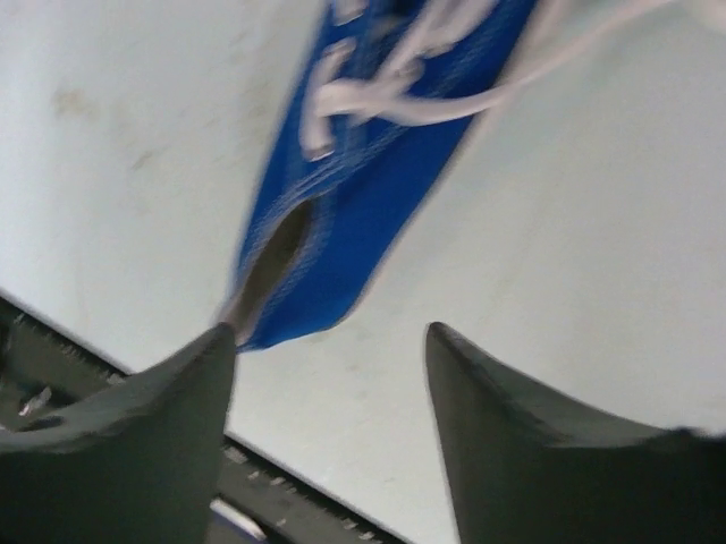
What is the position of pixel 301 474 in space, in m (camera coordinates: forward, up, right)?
(0.318, -0.133, -0.041)

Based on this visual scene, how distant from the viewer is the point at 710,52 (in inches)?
7.71

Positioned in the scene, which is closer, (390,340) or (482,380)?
(482,380)

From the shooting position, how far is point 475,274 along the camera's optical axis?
24.7 centimetres

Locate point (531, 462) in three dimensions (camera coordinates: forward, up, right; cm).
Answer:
(7.2, -2.8, 2.4)

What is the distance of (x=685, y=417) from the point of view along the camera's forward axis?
23.7 centimetres

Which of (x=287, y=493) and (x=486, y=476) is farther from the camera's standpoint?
(x=287, y=493)

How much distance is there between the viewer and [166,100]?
270 millimetres

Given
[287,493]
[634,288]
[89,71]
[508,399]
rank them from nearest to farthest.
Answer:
[508,399] → [634,288] → [89,71] → [287,493]

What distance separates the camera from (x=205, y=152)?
27.2 centimetres

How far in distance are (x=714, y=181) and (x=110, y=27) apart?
0.31m

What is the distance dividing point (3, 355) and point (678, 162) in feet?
1.52

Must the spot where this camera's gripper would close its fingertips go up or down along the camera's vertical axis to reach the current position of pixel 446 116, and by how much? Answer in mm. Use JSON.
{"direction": "up", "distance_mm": 80}

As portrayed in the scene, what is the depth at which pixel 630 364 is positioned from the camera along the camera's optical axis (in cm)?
23.7

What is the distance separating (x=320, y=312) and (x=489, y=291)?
0.09 metres

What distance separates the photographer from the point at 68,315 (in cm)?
34.3

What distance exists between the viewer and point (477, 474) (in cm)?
9.9

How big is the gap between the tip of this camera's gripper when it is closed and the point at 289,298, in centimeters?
7.3

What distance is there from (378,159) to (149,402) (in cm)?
13.7

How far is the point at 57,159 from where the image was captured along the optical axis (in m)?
0.31

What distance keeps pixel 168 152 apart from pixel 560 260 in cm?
22.1

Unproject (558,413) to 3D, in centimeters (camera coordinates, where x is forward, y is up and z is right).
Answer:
(8.0, -2.3, 3.1)

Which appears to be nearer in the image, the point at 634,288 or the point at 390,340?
the point at 634,288

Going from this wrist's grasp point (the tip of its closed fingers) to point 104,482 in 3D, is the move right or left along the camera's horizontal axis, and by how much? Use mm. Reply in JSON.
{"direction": "left", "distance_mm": 24}

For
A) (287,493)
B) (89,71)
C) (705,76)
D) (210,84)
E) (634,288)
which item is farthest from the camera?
(287,493)

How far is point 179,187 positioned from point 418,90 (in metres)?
0.16

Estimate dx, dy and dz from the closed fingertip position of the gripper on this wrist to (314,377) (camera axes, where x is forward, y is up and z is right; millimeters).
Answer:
(145, -46, -19)
